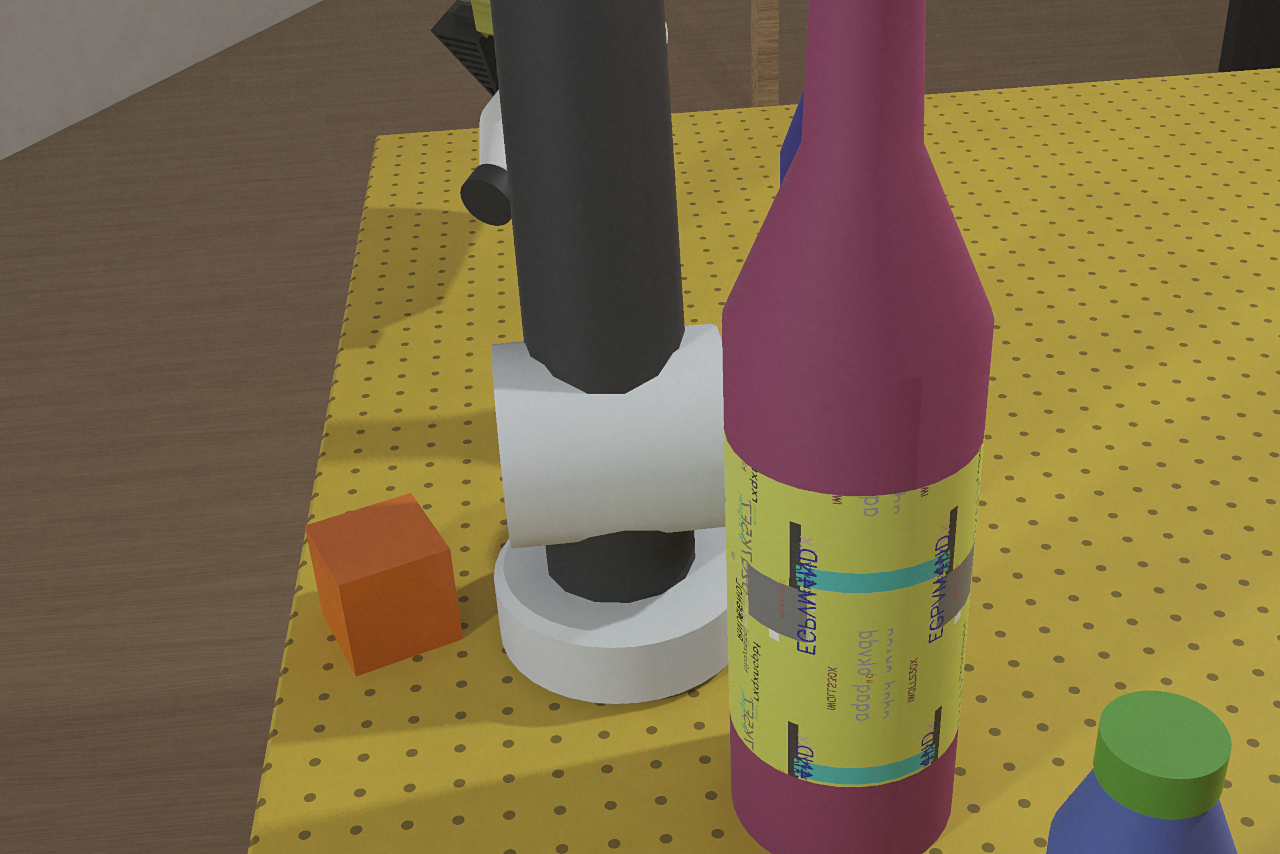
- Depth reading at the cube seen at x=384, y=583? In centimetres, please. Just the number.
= 57
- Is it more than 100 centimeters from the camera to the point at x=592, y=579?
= Nope.
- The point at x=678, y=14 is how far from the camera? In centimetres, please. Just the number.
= 440
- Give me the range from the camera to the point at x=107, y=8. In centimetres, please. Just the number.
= 388
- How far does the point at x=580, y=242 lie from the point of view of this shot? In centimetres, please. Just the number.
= 50
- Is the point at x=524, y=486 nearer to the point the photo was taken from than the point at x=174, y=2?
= Yep.
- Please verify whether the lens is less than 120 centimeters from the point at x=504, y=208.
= Yep.
